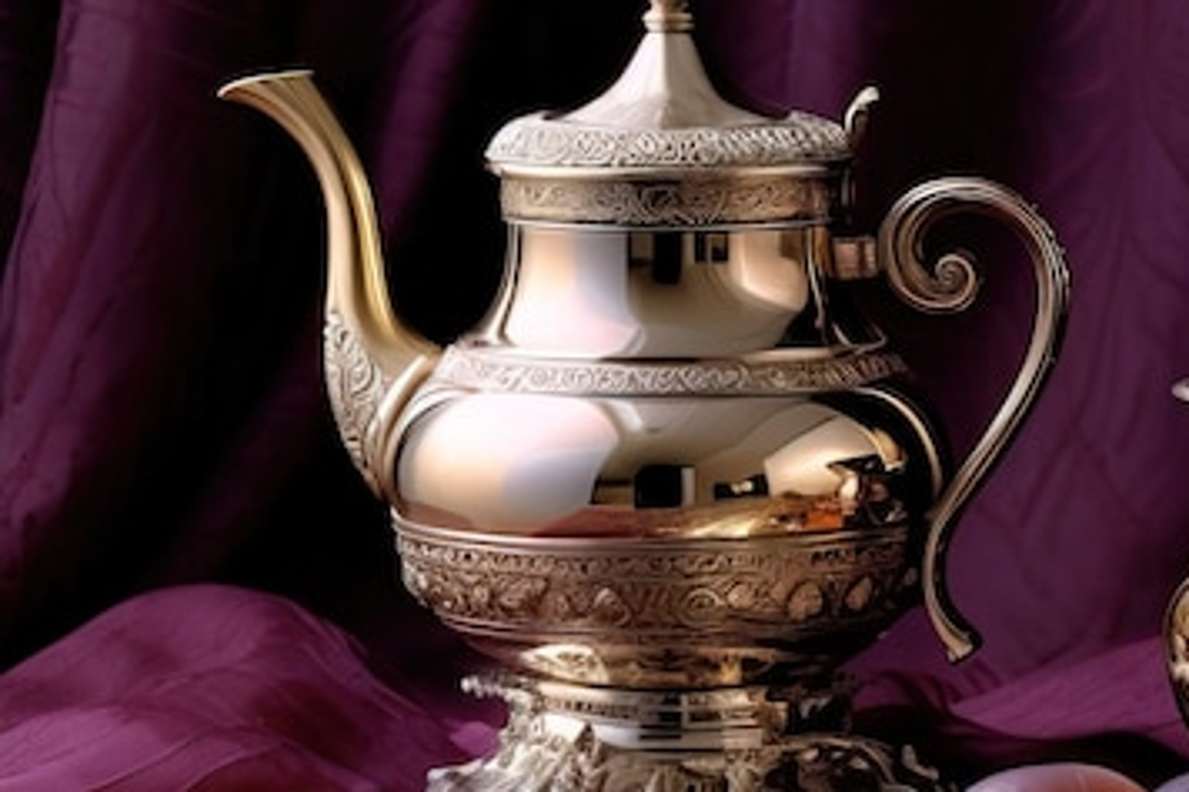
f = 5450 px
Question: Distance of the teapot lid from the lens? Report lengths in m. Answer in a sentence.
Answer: Looking through the camera, the teapot lid is about 1.46 meters away.

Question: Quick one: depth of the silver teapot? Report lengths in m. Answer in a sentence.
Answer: The distance from the camera to the silver teapot is 1.44 meters.

